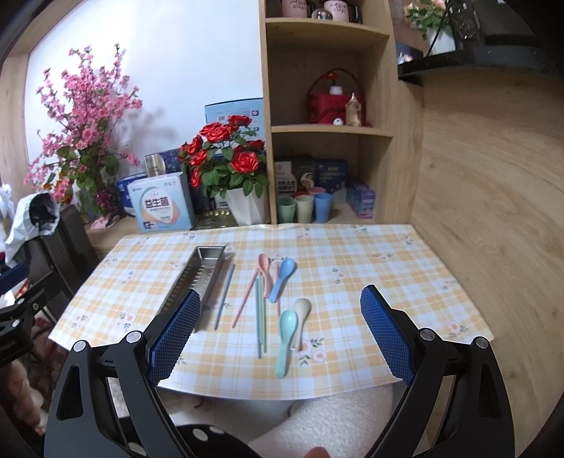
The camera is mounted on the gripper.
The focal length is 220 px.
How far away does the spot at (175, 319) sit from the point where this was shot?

8.3 centimetres

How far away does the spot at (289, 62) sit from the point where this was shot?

74.8 centimetres

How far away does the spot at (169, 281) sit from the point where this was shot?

55.6 centimetres

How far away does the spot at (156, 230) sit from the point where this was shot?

87.7 centimetres

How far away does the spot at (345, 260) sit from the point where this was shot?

60.5 centimetres

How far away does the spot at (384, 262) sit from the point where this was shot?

57.9 centimetres

